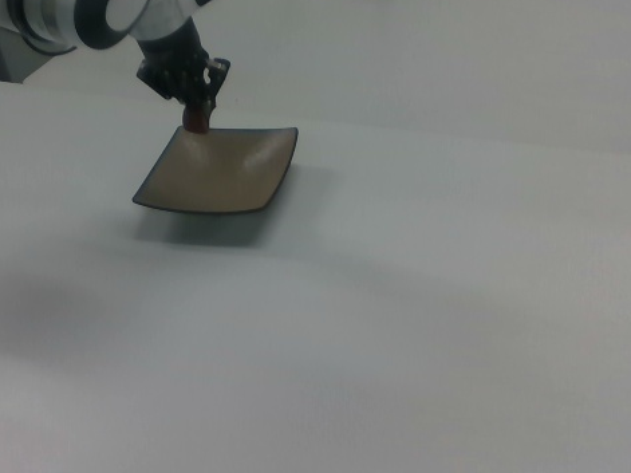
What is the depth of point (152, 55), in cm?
99.3
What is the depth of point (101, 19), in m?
0.832
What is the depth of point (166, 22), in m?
0.944
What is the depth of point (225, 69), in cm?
102.8
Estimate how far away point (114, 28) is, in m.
0.849
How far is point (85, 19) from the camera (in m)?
0.828
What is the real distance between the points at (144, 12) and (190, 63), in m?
0.119
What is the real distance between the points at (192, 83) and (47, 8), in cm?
25.7
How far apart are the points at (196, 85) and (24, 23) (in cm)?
25.8
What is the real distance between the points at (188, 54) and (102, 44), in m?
0.160
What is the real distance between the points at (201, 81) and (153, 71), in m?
0.065
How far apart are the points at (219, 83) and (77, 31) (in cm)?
25.3
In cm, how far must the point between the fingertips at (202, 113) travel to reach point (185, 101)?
3.8
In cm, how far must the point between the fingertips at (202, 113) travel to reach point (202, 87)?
5.2
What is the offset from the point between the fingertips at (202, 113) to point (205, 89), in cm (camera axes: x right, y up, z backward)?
0.4, 3.0, 4.8
